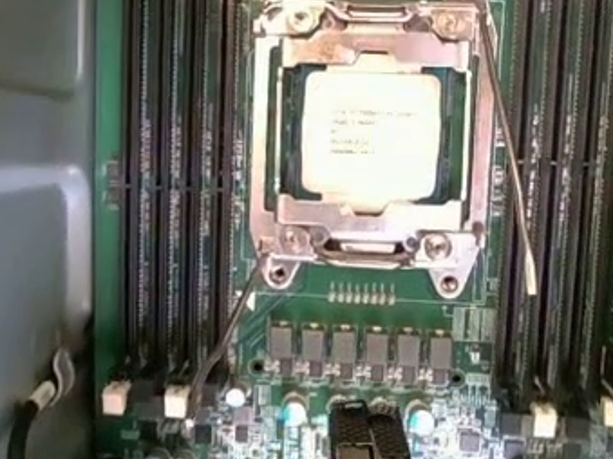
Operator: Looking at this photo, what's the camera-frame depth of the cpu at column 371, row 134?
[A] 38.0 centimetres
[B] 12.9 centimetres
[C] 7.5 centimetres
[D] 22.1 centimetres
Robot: [D] 22.1 centimetres
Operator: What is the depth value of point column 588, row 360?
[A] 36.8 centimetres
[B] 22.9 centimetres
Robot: [B] 22.9 centimetres
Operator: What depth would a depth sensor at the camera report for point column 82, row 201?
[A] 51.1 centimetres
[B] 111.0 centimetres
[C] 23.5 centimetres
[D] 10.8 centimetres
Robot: [C] 23.5 centimetres
